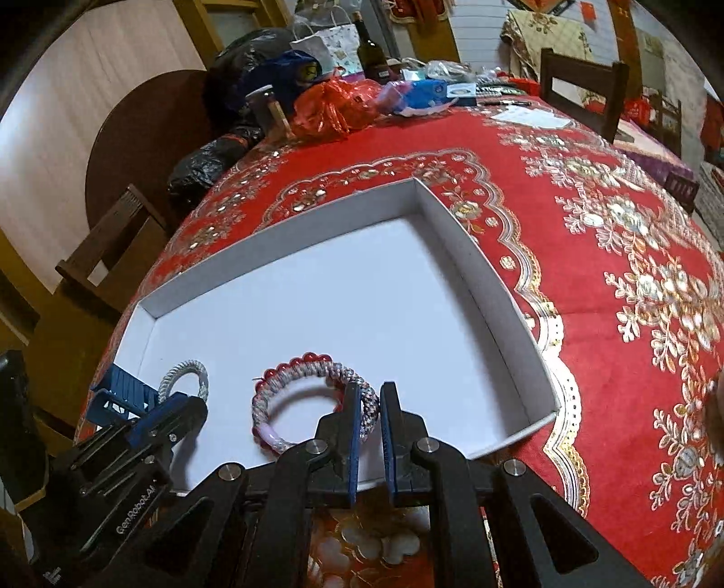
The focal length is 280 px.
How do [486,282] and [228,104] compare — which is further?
[228,104]

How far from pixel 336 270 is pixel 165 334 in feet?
0.675

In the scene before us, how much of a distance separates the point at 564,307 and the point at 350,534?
0.579 ft

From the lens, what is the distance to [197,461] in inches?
5.86

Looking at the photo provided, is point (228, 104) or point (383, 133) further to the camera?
point (228, 104)

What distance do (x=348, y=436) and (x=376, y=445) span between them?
0.054 meters

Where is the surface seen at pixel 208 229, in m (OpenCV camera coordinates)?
(-0.255, -0.151, 0.390)

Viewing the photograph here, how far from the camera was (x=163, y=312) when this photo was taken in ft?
0.892

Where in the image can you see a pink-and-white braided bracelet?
(312,393)

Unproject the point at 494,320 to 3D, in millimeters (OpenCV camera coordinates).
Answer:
(71, 0, 140)

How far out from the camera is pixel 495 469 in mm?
68

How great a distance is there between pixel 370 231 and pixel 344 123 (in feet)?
1.267

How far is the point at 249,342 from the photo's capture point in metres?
0.200

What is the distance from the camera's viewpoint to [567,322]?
0.136 m

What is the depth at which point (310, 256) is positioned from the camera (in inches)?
9.44

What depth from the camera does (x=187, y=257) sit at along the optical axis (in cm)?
35.6

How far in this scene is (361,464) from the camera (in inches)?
4.94

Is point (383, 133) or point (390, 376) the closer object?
point (390, 376)
